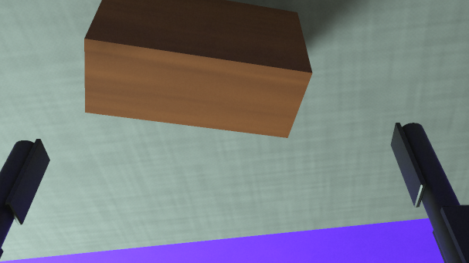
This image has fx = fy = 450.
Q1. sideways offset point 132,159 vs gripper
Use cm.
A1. 5.0 cm to the left

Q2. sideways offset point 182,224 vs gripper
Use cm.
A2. 2.9 cm to the left

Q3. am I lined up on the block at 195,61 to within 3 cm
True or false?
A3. true

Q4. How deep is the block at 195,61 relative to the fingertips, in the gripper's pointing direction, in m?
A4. 0.025 m

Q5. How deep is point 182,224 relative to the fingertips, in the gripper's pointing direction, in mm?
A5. 68 mm

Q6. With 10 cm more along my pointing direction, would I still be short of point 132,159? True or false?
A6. false

